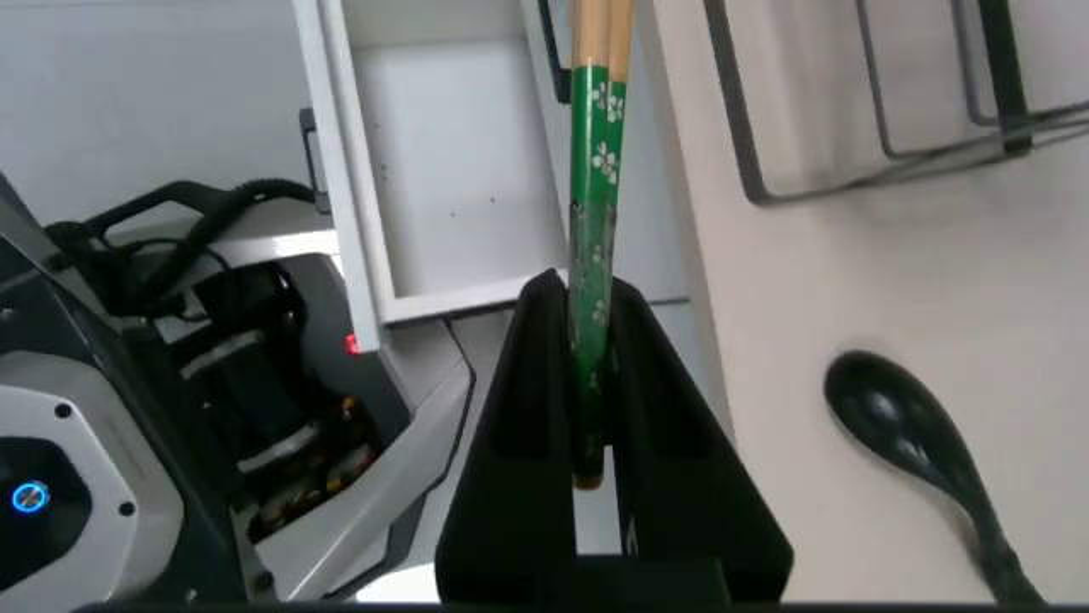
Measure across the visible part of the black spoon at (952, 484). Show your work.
Actual size ~ 12.6 cm
Endpoints: (841, 357), (1016, 557)
Size in pixels = sqrt((1016 - 841)**2 + (557 - 357)**2) = 266 px
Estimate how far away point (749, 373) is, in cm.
24.2
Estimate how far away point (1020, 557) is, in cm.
27.6
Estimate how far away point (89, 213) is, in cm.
90.3
